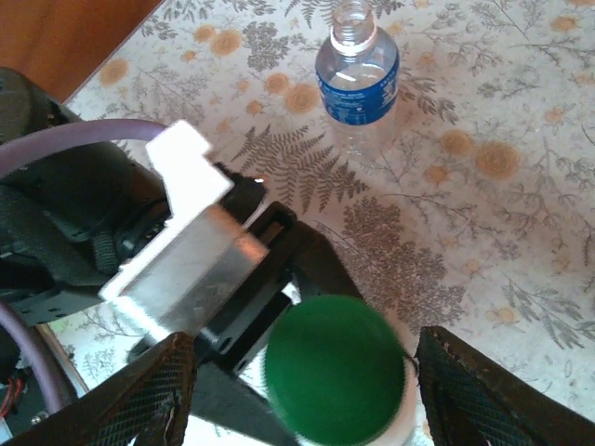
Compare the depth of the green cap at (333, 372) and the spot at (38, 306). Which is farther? spot at (38, 306)
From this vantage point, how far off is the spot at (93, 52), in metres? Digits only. 0.559
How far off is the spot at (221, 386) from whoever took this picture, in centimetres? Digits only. 14.2
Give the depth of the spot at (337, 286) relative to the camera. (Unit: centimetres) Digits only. 16.3
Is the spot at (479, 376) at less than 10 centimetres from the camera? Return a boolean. true
